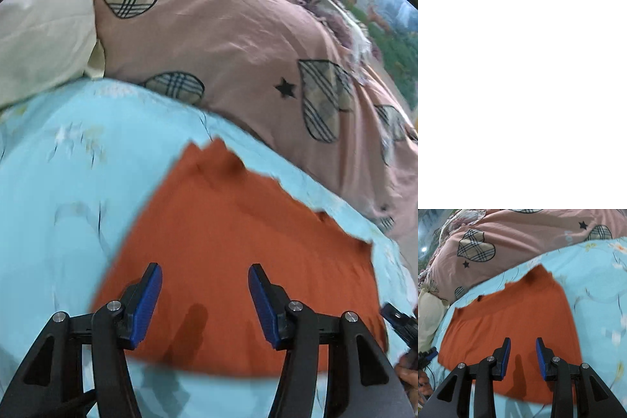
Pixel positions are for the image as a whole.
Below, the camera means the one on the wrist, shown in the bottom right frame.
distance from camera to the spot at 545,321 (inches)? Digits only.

6.7

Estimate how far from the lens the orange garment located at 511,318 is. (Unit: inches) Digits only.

8.5

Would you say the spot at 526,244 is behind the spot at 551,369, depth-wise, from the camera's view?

yes

